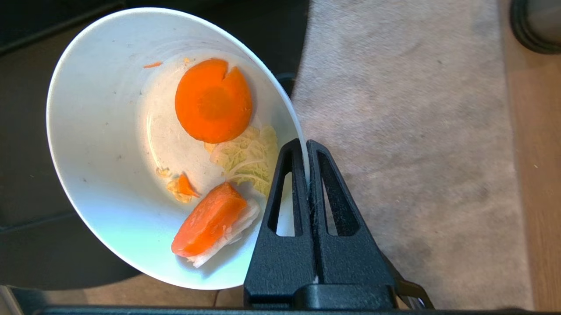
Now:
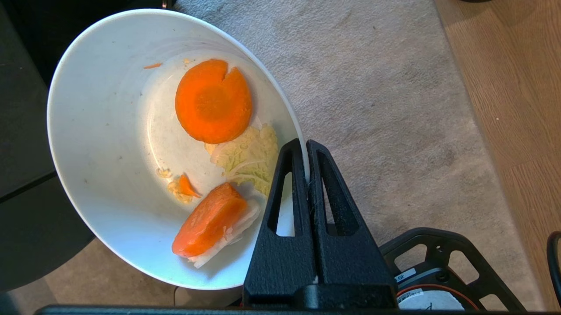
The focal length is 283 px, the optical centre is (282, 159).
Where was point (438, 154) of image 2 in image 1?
[473, 190]
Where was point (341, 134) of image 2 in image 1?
[386, 158]
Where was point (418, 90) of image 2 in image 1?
[468, 129]
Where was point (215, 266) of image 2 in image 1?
moved
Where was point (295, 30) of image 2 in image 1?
[361, 51]
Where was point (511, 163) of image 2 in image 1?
[538, 208]
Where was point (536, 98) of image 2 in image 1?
out of view
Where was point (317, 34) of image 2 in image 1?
[383, 59]
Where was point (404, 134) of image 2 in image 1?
[446, 167]
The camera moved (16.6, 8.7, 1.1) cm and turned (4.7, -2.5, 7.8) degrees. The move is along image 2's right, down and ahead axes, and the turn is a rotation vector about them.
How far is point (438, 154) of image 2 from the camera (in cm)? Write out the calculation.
Match in image 1: (473, 190)
Lens distortion: small
Without the rotation = (473, 190) rotated by (-4.7, 2.5, -7.8) degrees = (498, 187)
Parallax in x = 498 − 438 = 60 px
Pixels from centre = 498 − 282 = 216 px
Depth = (focal length × move right − pixels from centre × move ahead) ÷ parallax = (283 × 16.6 − 216 × 1.1) ÷ 60 = (4697.8 − 237.6) ÷ 60 = 4460.2 ÷ 60 = 74.3 cm
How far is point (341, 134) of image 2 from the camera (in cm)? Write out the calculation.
Match in image 1: (386, 158)
Lens distortion: small
Without the rotation = (386, 158) rotated by (-4.7, 2.5, -7.8) degrees = (401, 166)
Parallax in x = 401 − 341 = 60 px
Pixels from centre = 401 − 282 = 119 px
Depth = (focal length × move right − pixels from centre × move ahead) ÷ parallax = (283 × 16.6 − 119 × 1.1) ÷ 60 = (4697.8 − 130.9) ÷ 60 = 4566.9 ÷ 60 = 76.1 cm
